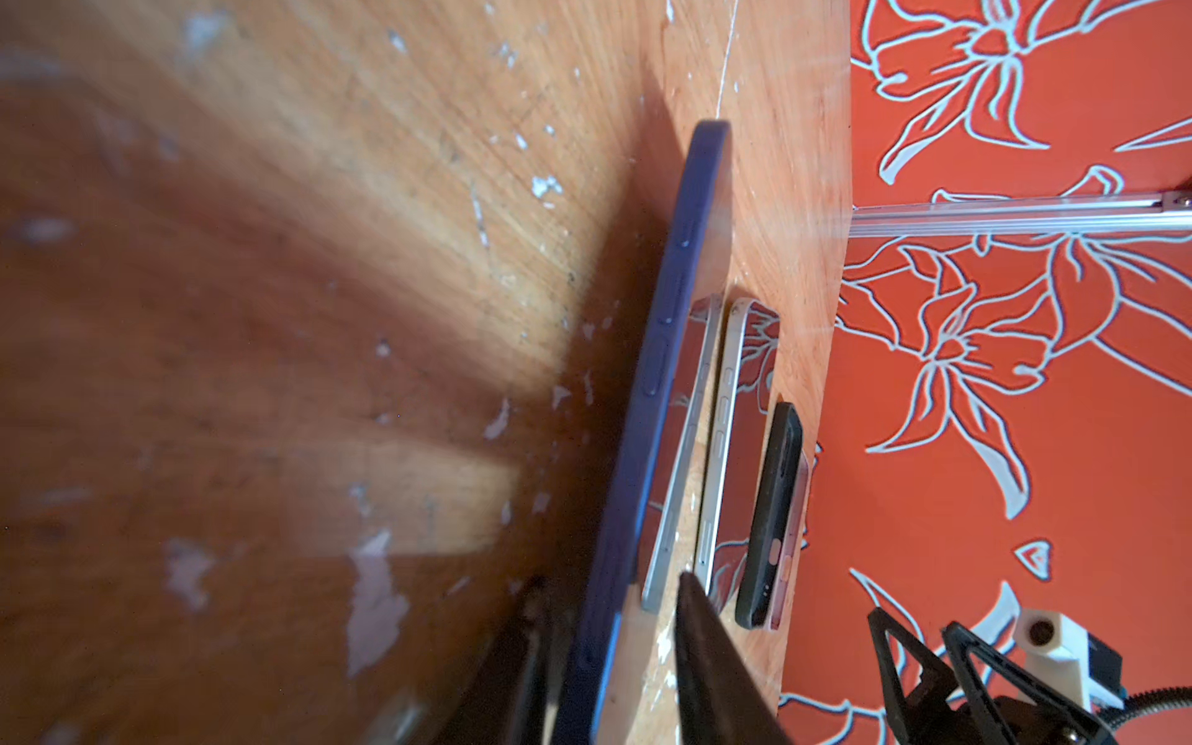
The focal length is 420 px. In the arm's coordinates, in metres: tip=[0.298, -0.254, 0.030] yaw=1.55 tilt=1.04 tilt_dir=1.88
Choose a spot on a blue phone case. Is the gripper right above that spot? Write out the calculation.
Blue phone case: pixel (705, 200)
Where the gripper would land: (556, 575)
Gap right in the picture ≈ 0.024 m
Gap up in the picture ≈ 0.083 m
Picture right, in the arm's axes = (cos(yaw), sin(yaw)) = (cos(1.55), sin(1.55)) = (0.021, 1.000)
Picture up, in the arm's axes = (-sin(yaw), cos(yaw)) = (-1.000, 0.021)
Move = gap right * picture right + gap up * picture up = 0.024 * (0.021, 1.000) + 0.083 * (-1.000, 0.021) = (-0.082, 0.026) m
Target = tip + move = (0.298, -0.254) + (-0.082, 0.026) = (0.216, -0.228) m
Length of the move = sqrt((-0.082)^2 + 0.026^2) = 0.086 m
Lined up (within 0.02 m)? 0.086 >= 0.02, so no
